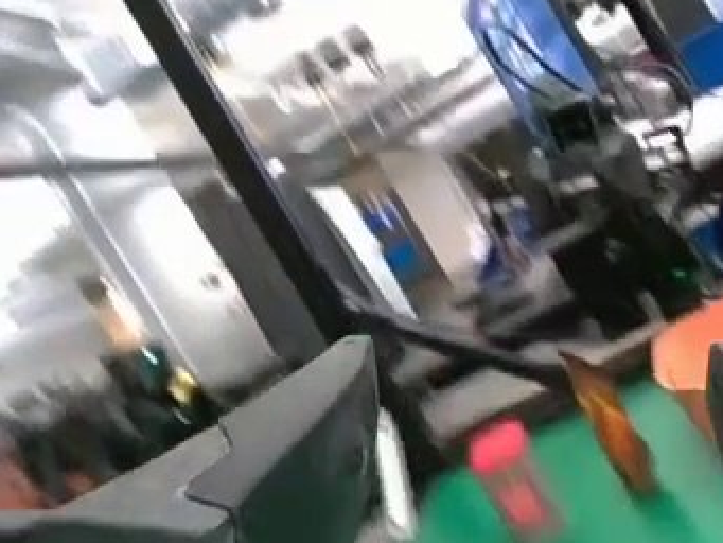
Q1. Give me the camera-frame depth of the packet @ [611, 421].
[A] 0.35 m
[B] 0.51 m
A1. B

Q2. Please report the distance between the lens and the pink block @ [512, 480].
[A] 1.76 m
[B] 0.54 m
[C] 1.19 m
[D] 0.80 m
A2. B

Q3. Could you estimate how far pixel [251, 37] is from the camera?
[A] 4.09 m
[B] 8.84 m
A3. A

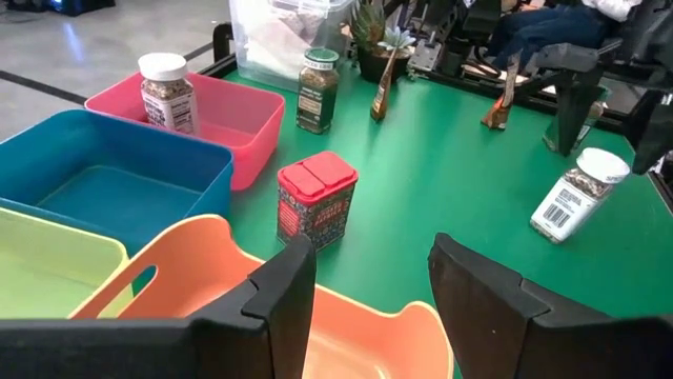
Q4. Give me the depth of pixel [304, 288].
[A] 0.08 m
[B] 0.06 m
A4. A

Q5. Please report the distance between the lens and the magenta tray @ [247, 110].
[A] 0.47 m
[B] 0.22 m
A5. A

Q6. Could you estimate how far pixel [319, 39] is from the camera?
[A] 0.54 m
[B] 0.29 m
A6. A

